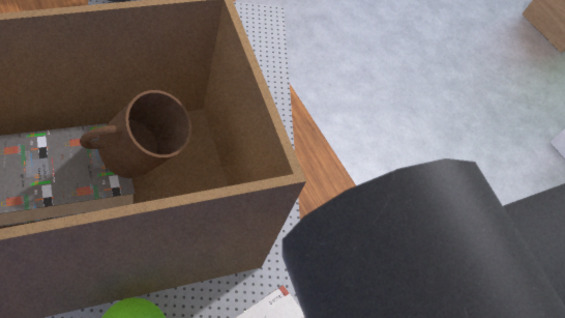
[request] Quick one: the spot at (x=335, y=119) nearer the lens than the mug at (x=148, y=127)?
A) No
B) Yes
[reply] A) No
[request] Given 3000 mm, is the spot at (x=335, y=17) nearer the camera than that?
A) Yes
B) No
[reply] A) Yes
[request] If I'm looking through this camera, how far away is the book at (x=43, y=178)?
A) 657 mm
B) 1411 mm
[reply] A) 657 mm
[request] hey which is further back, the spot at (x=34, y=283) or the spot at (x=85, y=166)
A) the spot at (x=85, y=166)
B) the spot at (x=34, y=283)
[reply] A) the spot at (x=85, y=166)
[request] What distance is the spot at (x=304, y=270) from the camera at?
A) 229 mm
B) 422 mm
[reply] A) 229 mm
